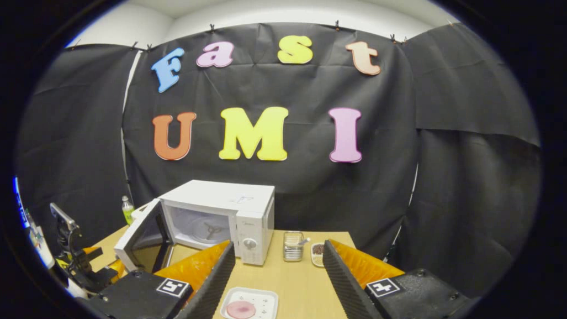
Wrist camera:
Seen from the camera, of the surface at (364, 58) and the surface at (258, 225) the further one is the surface at (364, 58).
In this image, the depth of the surface at (164, 214) is roughly 504 millimeters.
From the lens, the surface at (163, 87) is about 757 millimeters away.
